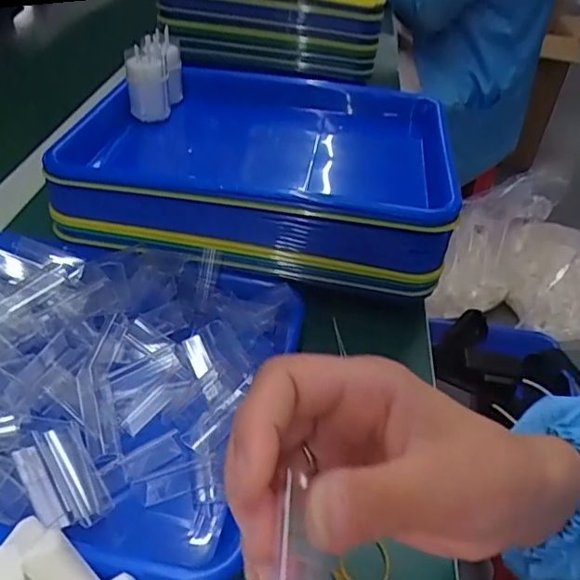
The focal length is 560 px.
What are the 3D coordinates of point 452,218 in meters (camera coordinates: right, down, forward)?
(0.121, -0.053, 0.422)

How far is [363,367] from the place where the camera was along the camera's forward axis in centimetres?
20.2

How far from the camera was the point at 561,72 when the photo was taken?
223.1cm

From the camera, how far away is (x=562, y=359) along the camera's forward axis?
0.80 m

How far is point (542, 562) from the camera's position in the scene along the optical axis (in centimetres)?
25.7

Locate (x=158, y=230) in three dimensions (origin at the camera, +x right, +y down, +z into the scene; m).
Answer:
(-0.106, -0.048, 0.456)

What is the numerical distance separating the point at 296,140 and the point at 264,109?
0.219 feet

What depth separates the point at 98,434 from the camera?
337 mm

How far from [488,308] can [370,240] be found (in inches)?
51.95

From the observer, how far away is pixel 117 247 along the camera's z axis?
1.542 ft

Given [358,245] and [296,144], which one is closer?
[358,245]

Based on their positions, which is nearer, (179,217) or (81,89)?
(179,217)

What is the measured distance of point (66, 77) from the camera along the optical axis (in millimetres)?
630

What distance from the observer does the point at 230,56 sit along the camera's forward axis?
2.965ft

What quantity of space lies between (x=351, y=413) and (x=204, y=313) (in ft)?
0.81

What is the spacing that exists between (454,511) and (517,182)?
145.2 cm

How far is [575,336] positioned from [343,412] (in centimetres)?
150.3

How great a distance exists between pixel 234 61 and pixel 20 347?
2.222 ft

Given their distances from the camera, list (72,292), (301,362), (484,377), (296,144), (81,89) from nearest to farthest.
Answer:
(301,362), (72,292), (296,144), (81,89), (484,377)

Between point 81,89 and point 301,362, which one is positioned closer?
point 301,362

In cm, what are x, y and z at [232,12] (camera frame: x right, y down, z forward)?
(-8.9, -43.0, 87.3)

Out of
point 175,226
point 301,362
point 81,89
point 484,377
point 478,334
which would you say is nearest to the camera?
point 301,362

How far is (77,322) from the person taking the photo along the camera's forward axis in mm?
403
